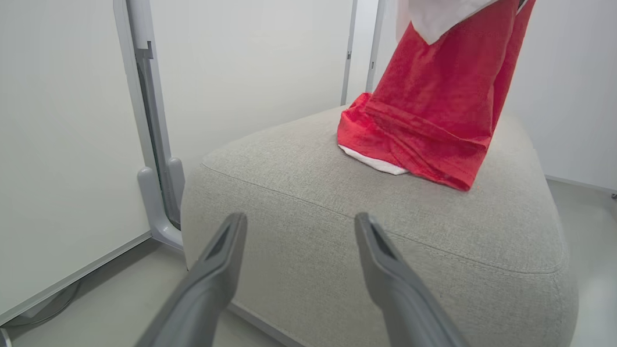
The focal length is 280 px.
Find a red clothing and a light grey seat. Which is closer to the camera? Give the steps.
Red clothing: pixel (419, 125), depth ≈ 36.3 cm
Light grey seat: pixel (479, 242), depth ≈ 28.5 cm
Comparison: 28.5 < 36.3
Closer: light grey seat
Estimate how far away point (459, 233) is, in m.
0.29
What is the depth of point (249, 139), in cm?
50.7
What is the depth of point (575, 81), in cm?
103.2
